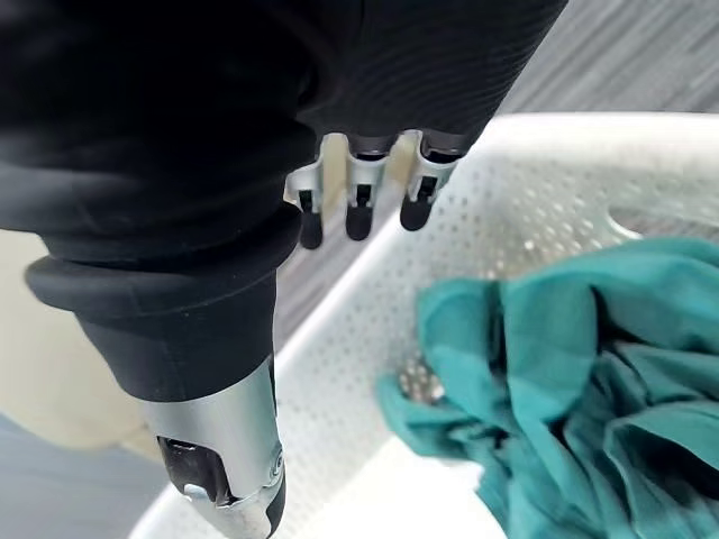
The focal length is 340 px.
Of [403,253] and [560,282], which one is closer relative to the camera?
[560,282]

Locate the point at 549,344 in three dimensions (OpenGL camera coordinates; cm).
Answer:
(9.3, -2.8, -15.7)

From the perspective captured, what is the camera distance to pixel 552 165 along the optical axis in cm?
17.8

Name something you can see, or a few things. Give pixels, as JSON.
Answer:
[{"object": "basket wall", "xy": [371, 372]}]

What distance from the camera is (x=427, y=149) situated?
11.9 centimetres

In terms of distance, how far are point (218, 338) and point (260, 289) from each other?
0.041 ft

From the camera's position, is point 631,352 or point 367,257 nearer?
point 631,352

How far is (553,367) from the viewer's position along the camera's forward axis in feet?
0.51

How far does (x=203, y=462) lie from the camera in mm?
80

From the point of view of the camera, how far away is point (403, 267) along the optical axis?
0.662 feet

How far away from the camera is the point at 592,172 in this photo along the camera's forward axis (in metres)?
0.17

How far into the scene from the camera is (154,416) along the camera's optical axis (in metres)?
0.07

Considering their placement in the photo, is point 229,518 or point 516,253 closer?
point 229,518

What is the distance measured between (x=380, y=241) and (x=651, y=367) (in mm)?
133

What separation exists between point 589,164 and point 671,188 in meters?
0.03

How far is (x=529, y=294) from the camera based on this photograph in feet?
0.53

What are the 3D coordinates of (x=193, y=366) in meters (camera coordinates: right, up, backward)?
(-0.031, -0.017, -0.067)

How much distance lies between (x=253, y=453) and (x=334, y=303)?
0.11 metres
